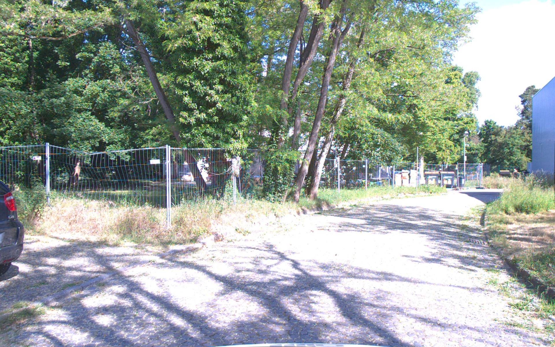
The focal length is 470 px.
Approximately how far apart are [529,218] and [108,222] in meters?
12.4

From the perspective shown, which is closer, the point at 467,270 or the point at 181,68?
the point at 467,270

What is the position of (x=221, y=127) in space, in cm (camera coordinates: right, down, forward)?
(-175, -118, 1349)

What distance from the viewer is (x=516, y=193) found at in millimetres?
17451

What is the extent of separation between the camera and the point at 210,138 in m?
13.4

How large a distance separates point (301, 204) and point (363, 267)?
9.53 meters

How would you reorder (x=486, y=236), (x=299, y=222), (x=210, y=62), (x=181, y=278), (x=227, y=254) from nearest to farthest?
(x=181, y=278)
(x=227, y=254)
(x=486, y=236)
(x=210, y=62)
(x=299, y=222)

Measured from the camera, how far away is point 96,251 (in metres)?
8.84

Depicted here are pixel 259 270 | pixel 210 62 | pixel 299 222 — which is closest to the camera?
pixel 259 270

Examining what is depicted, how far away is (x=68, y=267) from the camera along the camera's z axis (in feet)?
24.8

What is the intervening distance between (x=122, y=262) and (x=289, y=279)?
3.19 metres

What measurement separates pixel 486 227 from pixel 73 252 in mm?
10674

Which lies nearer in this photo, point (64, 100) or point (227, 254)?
point (227, 254)

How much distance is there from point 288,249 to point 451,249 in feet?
10.9

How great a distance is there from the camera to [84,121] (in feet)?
93.2

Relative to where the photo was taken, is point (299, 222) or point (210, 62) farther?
point (299, 222)

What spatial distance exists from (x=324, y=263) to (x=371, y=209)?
10.8m

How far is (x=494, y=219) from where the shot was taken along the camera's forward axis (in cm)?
1413

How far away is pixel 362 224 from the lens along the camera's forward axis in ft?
43.6

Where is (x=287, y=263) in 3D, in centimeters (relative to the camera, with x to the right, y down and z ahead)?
(9, 149, 787)

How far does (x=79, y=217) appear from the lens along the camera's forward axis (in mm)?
11350

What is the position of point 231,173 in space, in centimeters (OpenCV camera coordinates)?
(-164, 10, 1504)

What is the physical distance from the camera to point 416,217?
15345 mm
